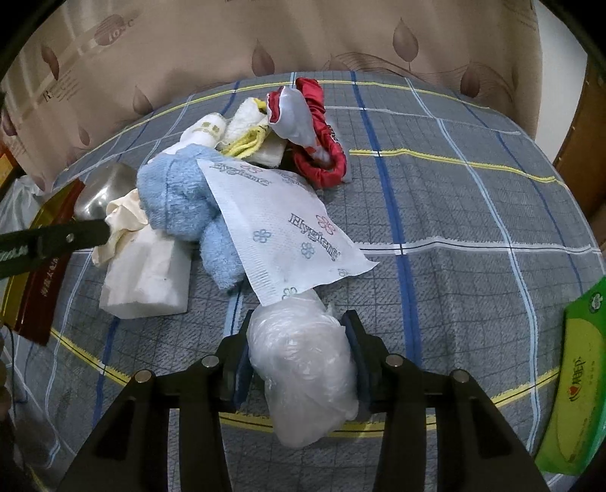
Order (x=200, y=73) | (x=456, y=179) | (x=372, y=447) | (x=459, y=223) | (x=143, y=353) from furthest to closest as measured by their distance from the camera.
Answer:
(x=200, y=73) > (x=456, y=179) > (x=459, y=223) > (x=143, y=353) > (x=372, y=447)

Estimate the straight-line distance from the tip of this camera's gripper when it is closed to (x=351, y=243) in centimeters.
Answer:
5.6

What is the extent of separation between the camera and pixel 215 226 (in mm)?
132

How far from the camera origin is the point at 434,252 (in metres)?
0.138

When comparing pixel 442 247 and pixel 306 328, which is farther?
pixel 442 247

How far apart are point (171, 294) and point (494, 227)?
0.244 meters

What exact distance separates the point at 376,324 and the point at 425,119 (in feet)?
0.920

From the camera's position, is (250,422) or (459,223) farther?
(459,223)

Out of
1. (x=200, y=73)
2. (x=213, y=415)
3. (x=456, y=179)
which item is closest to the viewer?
(x=213, y=415)

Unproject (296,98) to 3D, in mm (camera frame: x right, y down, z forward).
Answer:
(-3, -105, 130)

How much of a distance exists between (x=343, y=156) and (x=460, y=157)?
0.155m

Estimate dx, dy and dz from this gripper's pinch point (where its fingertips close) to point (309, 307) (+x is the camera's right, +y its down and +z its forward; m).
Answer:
(0.002, -0.015, -0.032)

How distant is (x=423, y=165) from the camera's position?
18.7cm

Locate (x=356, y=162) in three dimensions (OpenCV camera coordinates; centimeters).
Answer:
(4.9, -8.5, 19.5)

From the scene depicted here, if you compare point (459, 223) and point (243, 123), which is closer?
point (459, 223)

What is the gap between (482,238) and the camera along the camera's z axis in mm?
139

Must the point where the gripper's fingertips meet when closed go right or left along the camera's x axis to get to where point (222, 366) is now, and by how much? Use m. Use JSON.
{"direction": "left", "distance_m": 0.030}

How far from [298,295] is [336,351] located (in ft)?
0.101

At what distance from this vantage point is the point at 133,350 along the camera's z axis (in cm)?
12.3

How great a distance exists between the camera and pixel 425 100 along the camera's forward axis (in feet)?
0.896

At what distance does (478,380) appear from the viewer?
9.0cm

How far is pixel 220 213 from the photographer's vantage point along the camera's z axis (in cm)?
13.4

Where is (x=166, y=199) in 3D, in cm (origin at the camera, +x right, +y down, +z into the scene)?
(-7.8, -3.3, 11.6)

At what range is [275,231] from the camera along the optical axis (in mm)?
103

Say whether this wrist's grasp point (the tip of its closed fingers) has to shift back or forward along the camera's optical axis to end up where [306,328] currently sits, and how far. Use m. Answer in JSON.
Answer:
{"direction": "back", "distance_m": 0.043}

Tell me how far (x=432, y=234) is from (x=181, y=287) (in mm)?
173

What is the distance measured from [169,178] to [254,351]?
104mm
